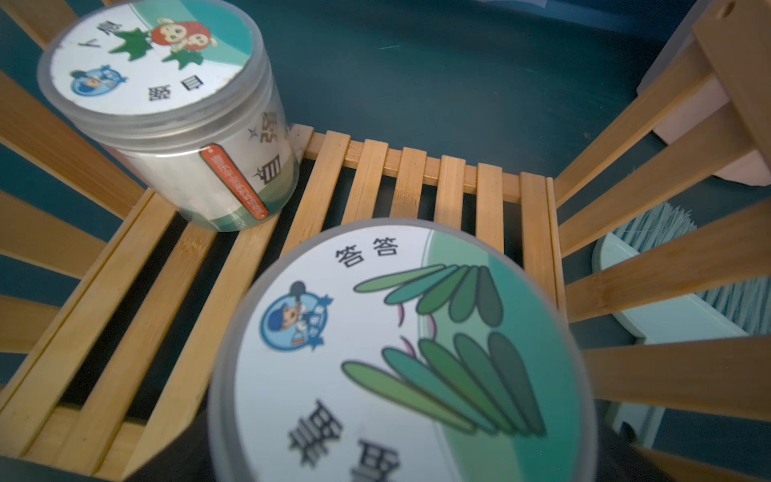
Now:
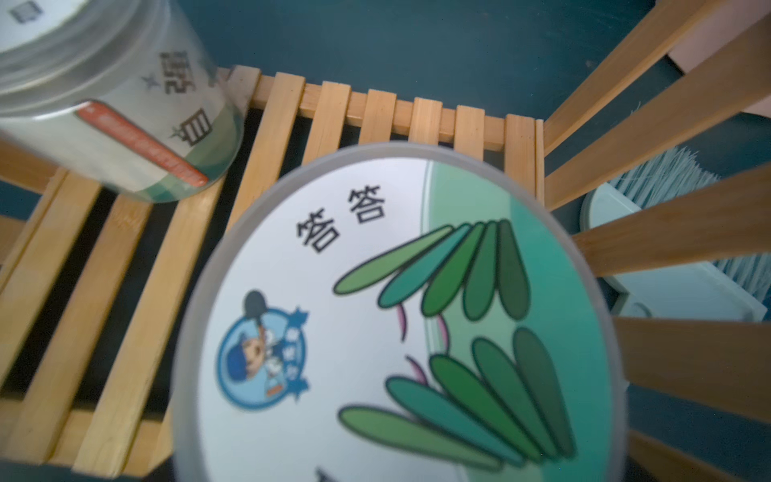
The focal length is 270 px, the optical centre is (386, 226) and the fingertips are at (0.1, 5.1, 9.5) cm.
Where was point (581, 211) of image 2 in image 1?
[593, 256]
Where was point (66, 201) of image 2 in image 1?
[141, 228]
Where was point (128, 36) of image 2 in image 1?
[250, 100]
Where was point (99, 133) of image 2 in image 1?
[209, 169]
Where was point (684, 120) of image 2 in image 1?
[668, 182]
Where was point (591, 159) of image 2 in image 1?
[596, 212]
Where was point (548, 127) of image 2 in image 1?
[558, 184]
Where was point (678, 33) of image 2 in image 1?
[658, 116]
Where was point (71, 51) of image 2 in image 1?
[217, 109]
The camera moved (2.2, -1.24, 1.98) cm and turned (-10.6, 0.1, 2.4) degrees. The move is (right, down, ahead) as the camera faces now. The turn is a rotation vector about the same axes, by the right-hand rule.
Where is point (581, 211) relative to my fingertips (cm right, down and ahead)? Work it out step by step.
In image 1: (593, 256)
Lens distortion: small, but non-square pixels can throw off triangulation
Depth by eye ≈ 18.9 cm
Right of the camera = (x − centre x) × depth ÷ focal length = (581 − 386) × 18.9 ÷ 270 = 13.6 cm
Down from the camera = (y − centre y) × depth ÷ focal length = (211 − 226) × 18.9 ÷ 270 = -1.1 cm
Offset = (right, down, depth) − fingertips = (13.6, -1.1, 18.9) − (0.1, 5.1, 9.5) = (13.5, -6.2, 9.4) cm
Between the fingers? no
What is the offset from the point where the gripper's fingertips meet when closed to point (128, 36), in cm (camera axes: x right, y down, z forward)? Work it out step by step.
In image 1: (250, 100)
Lens distortion: small
Without the rotation = (250, 100) rotated by (10.6, -0.1, -2.4) degrees = (227, 39)
Disparity in x = 227 − 128 = 99 px
Pixels from centre = 227 − 386 = -159 px
Depth = (focal length × move right − pixels from centre × move ahead) ÷ disparity = (270 × 2.2 − (-159) × 1.98) ÷ 99 = (594 − (-314.82)) ÷ 99 = 908.82 ÷ 99 = 9.2 cm
Right of the camera ≈ -8.8 cm
Down from the camera ≈ -6.0 cm
Offset = (right, down, depth) − fingertips = (-8.8, -6.0, 9.2) − (0.1, 5.1, 9.5) = (-8.9, -11.1, -0.3) cm
Between the fingers? no
